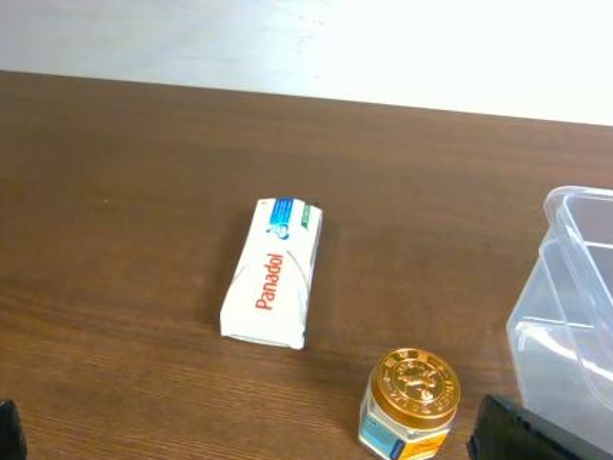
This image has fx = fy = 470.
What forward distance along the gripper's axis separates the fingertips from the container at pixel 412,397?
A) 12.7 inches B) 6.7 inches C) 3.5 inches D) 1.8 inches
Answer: C
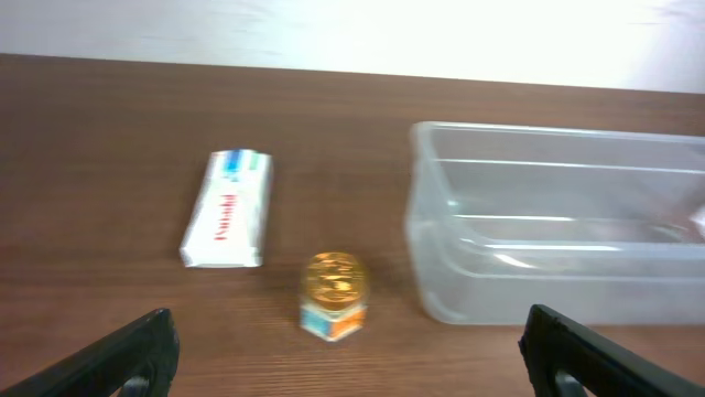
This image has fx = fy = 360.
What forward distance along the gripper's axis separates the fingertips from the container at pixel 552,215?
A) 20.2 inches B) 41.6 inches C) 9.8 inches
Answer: C
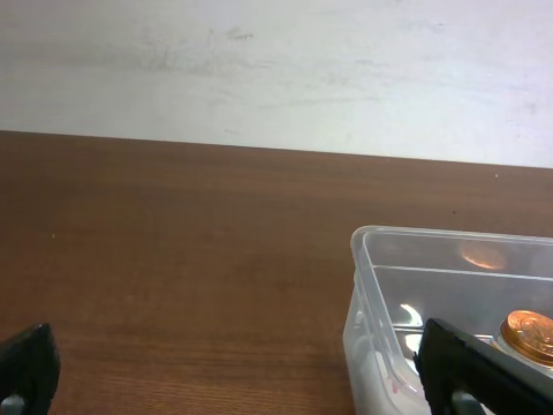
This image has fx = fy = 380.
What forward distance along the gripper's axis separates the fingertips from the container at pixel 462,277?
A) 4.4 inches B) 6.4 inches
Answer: B
